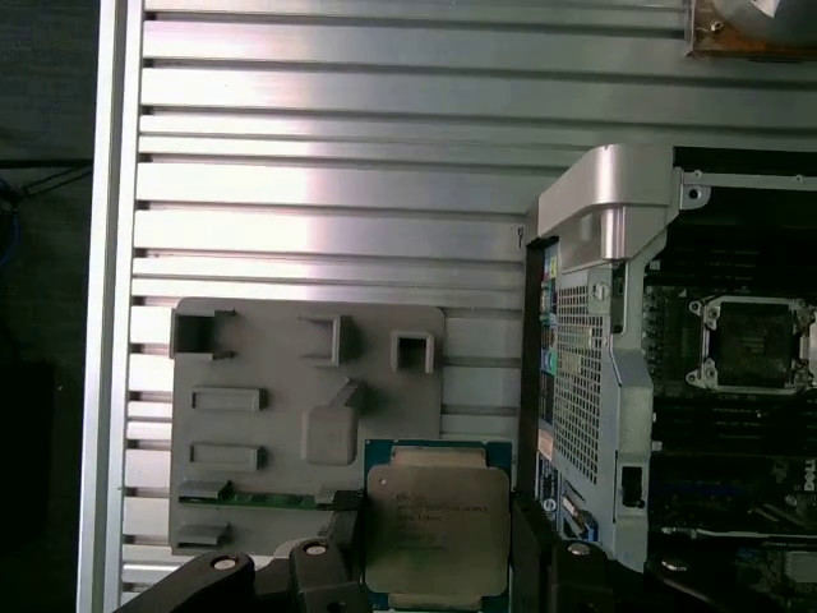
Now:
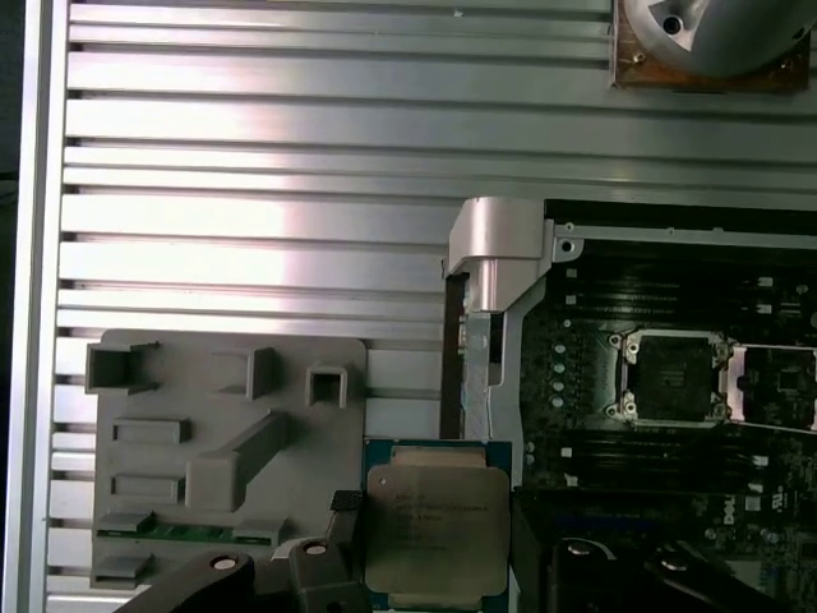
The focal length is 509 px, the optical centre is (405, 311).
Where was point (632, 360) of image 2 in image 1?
[713, 327]
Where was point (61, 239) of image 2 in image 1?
[136, 207]
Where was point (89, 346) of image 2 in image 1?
[174, 310]
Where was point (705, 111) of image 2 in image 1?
[780, 80]
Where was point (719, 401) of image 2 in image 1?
[800, 368]
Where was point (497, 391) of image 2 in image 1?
[619, 339]
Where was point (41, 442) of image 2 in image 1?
[116, 410]
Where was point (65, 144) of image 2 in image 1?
[141, 113]
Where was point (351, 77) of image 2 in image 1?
[427, 46]
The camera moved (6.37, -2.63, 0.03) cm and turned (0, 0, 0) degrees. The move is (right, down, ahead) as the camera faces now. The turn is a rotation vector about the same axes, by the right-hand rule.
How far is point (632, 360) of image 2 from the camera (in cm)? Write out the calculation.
Match in image 1: (713, 327)
Lens distortion: small
With the camera's turn undone = (713, 327) rotated by (0, 0, 0) degrees = (713, 327)
Parallax in x = 713 − 632 = 81 px
Pixels from centre = 713 − 405 = 308 px
Depth = (focal length × move right − pixels from centre × move ahead) ÷ parallax = (509 × 6.37 − 308 × 0.03) ÷ 81 = (3242.33 − 9.24) ÷ 81 = 3233.09 ÷ 81 = 39.9 cm
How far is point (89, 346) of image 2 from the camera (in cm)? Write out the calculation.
Match in image 1: (174, 310)
Lens distortion: small
With the camera's turn undone = (174, 310) rotated by (0, 0, 0) degrees = (174, 310)
Parallax in x = 174 − 89 = 85 px
Pixels from centre = 174 − 405 = -231 px
Depth = (focal length × move right − pixels from centre × move ahead) ÷ parallax = (509 × 6.37 − (-231) × 0.03) ÷ 85 = (3242.33 − (-6.93)) ÷ 85 = 3249.26 ÷ 85 = 38.2 cm
